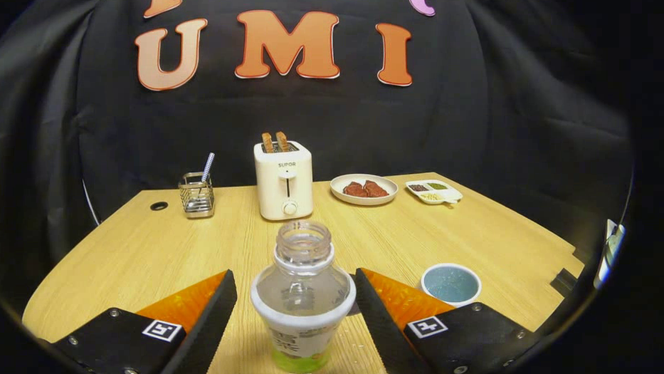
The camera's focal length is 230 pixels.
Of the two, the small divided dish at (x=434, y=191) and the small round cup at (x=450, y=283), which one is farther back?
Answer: the small divided dish
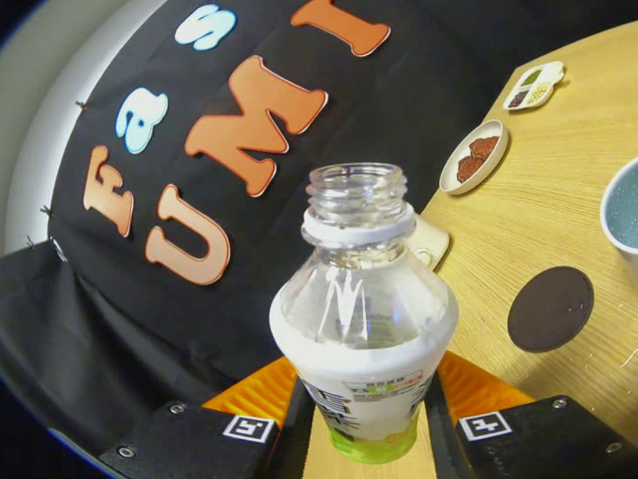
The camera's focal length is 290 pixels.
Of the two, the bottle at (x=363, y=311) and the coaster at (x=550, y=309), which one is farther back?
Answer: the coaster
